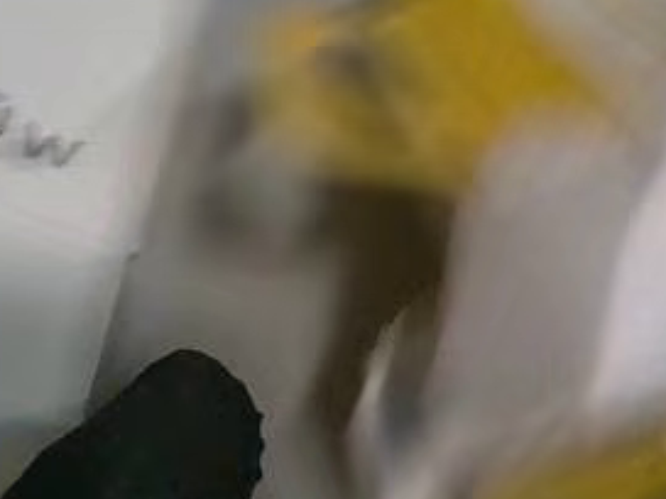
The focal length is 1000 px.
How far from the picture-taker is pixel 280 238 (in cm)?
12.2

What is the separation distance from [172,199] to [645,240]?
0.210 feet

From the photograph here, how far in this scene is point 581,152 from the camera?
96 millimetres

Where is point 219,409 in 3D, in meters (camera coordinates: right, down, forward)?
(-0.010, 0.014, 0.089)

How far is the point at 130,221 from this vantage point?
0.423 ft

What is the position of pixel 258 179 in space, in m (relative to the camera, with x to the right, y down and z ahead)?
(-0.009, -0.009, 0.128)

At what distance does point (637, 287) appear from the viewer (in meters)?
0.090

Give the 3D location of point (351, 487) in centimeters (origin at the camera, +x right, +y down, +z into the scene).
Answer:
(0.2, 2.6, 10.8)

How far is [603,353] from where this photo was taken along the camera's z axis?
0.292 ft

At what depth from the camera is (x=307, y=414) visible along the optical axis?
109mm

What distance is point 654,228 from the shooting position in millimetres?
92

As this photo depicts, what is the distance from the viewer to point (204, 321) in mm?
116

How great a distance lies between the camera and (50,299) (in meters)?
0.119
